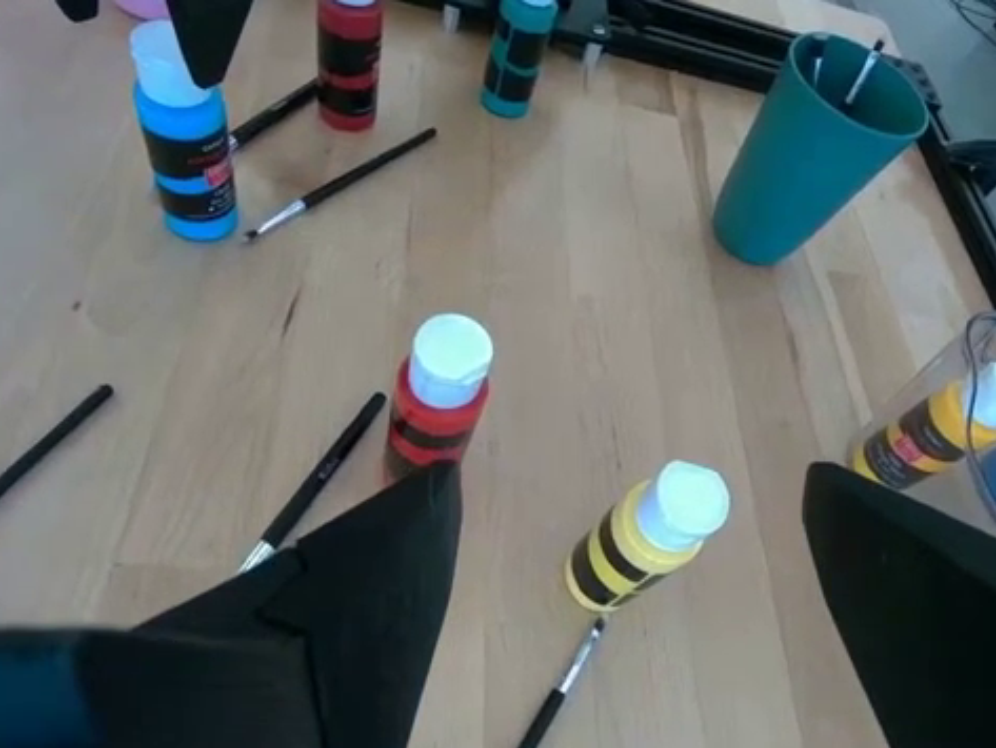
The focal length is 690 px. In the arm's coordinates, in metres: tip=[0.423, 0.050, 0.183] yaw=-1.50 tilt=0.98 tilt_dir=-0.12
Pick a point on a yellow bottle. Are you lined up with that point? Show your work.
Yellow bottle: at (655, 525)
Where the gripper would land, going straight down: (464, 695)
Gap right in the picture: about 0.049 m
Gap up in the picture: about 0.043 m
Picture right, in the arm's axes = (cos(yaw), sin(yaw)) = (cos(-1.50), sin(-1.50)) = (0.071, -0.997)
Picture up, in the arm's axes = (-sin(yaw), cos(yaw)) = (0.997, 0.071)
Move = gap right * picture right + gap up * picture up = 0.049 * (0.071, -0.997) + 0.043 * (0.997, 0.071) = (0.046, -0.046) m
New position = tip + move = (0.423, 0.050) + (0.046, -0.046) = (0.469, 0.004) m
Length of the move = sqrt(0.046^2 + (-0.046)^2) = 0.065 m
Lined up (within 0.02 m)? 0.065 >= 0.02, so no
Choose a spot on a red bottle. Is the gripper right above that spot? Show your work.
Red bottle: at (441, 401)
Where the gripper would land, going straight down: (464, 695)
Gap right in the picture: about -0.028 m
Gap up in the picture: about 0.079 m
Picture right, in the arm's axes = (cos(yaw), sin(yaw)) = (cos(-1.50), sin(-1.50)) = (0.071, -0.997)
Picture up, in the arm's axes = (-sin(yaw), cos(yaw)) = (0.997, 0.071)
Move = gap right * picture right + gap up * picture up = -0.028 * (0.071, -0.997) + 0.079 * (0.997, 0.071) = (0.077, 0.034) m
New position = tip + move = (0.423, 0.050) + (0.077, 0.034) = (0.500, 0.084) m
Length of the move = sqrt(0.077^2 + 0.034^2) = 0.084 m
Lined up (within 0.02 m)? 0.084 >= 0.02, so no
